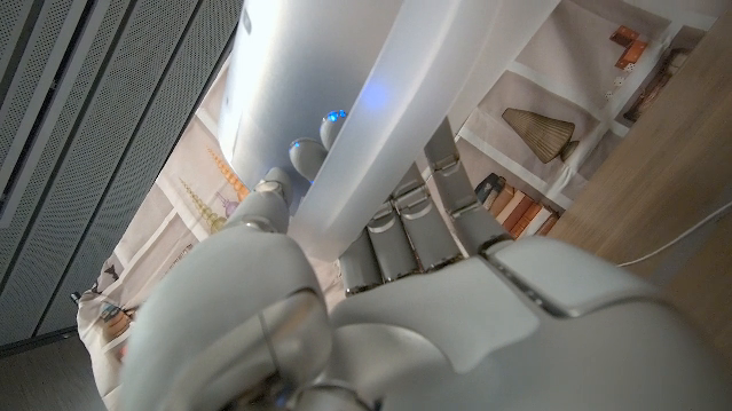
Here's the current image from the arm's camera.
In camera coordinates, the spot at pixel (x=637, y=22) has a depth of 467 millimetres.
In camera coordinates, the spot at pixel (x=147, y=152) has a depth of 1258 millimetres.
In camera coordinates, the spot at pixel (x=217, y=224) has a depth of 645 millimetres.
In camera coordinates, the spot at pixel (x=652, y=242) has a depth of 234 millimetres.
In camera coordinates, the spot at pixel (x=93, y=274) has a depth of 1322 millimetres.
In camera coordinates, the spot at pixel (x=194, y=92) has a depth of 1310 millimetres.
